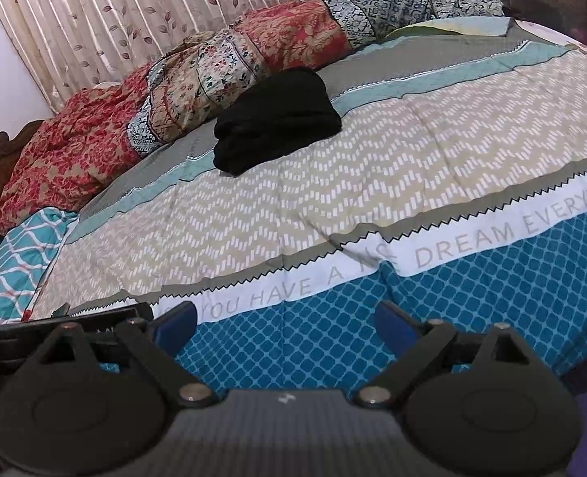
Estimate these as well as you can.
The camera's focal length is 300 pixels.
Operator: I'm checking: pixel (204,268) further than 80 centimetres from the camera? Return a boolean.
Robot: False
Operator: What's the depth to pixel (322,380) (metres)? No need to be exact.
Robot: 0.21 metres.
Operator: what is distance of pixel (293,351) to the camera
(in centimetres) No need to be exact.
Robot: 23 centimetres.
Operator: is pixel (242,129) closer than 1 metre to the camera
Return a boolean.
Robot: True
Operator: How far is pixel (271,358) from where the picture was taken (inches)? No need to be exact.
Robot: 9 inches.
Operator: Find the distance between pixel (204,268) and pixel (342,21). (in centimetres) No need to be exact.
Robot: 70 centimetres.
